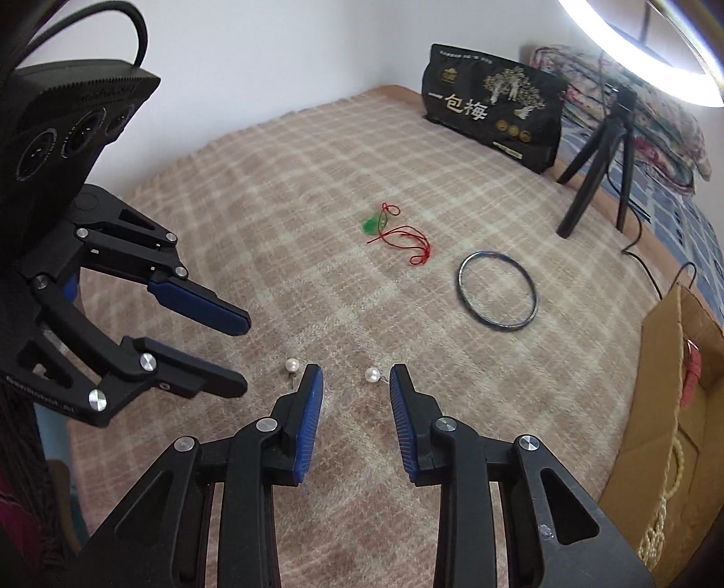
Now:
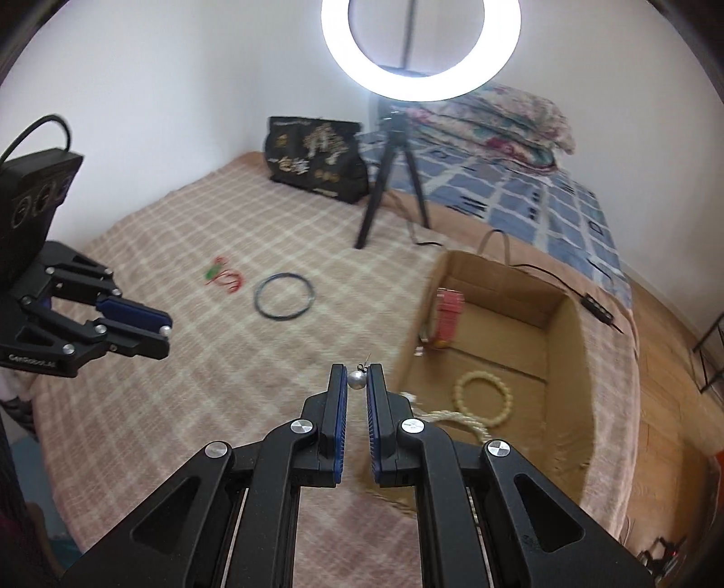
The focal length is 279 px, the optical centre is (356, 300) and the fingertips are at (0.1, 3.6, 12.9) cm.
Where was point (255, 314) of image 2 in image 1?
[461, 312]
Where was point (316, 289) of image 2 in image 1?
[538, 288]
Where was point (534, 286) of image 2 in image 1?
[719, 345]
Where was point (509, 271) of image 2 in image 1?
[710, 325]
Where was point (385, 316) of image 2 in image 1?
[612, 348]
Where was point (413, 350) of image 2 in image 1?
[643, 407]
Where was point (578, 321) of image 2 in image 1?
out of view
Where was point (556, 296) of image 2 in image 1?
out of view
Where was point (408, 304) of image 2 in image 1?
[627, 334]
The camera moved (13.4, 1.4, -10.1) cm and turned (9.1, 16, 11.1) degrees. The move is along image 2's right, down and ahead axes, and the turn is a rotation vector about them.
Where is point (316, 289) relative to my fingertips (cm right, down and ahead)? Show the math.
Match in image 1: (538, 288)
Lens distortion: too large to triangulate
Depth by eye ≈ 32.5 cm
Right of the camera = (x - centre x) × depth / focal length = (316 - 356) × 32.5 / 279 = -4.7 cm
Down from the camera = (y - centre y) × depth / focal length = (289 - 300) × 32.5 / 279 = -1.3 cm
From the fingertips = (right, down, depth) - fingertips = (-4.7, -1.3, 32.5) - (0.1, 3.6, 12.9) = (-4.8, -4.9, 19.6) cm
Would the fingertips close on that exact spot? no
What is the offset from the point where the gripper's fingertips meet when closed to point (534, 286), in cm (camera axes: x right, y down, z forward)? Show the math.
Match in image 1: (719, 345)
Lens distortion: too large to triangulate
Depth by eye ≈ 27.2 cm
Right of the camera ≈ 20.4 cm
Down from the camera ≈ -1.7 cm
From the fingertips = (right, down, depth) - fingertips = (20.4, -1.7, 27.2) - (0.1, 3.6, 12.9) = (20.3, -5.3, 14.3) cm
Would the fingertips close on that exact spot? no
